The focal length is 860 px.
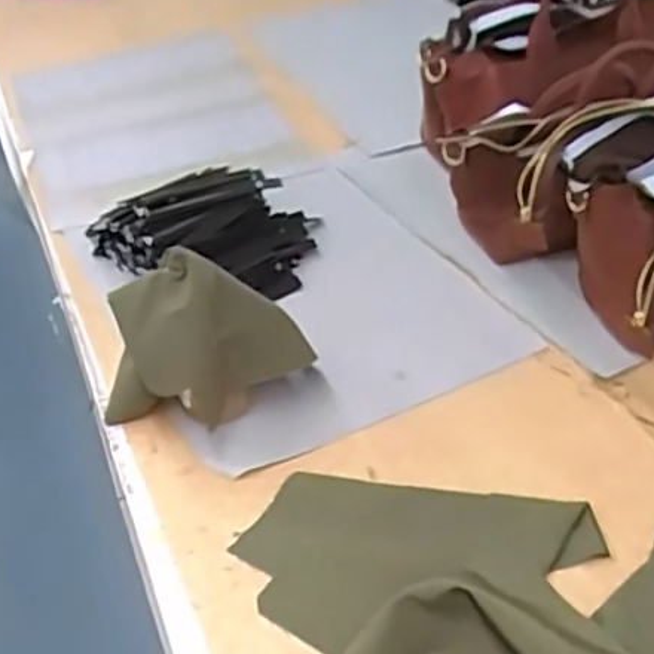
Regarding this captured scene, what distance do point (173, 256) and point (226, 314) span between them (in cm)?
6.4

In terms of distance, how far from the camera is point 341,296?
0.973 metres

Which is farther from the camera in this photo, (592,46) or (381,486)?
(592,46)

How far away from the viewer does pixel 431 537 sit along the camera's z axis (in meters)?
0.692

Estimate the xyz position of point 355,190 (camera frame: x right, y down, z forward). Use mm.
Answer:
(35, -164, 1057)

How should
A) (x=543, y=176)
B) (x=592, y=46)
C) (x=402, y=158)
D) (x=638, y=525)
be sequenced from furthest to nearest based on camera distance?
(x=402, y=158) → (x=592, y=46) → (x=543, y=176) → (x=638, y=525)

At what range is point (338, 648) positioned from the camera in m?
0.613

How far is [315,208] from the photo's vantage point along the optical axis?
1.039 meters

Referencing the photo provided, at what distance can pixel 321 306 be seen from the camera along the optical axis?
962mm

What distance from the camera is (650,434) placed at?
75.8cm

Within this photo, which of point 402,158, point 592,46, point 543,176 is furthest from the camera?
point 402,158

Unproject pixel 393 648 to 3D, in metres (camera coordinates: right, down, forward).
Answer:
(0.047, 0.229, 0.602)

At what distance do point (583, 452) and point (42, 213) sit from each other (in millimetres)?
754

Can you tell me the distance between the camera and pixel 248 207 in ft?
3.265

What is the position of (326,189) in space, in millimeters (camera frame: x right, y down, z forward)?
(-1, -165, 1056)

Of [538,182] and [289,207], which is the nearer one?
[538,182]

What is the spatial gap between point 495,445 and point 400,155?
52.0 centimetres

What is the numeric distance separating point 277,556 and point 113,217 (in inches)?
18.37

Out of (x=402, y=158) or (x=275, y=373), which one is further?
(x=402, y=158)

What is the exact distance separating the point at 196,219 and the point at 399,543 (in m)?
0.447

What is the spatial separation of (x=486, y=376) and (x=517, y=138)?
23.4 centimetres

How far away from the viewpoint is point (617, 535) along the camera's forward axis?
2.207 ft

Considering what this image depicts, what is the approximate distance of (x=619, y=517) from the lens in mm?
685
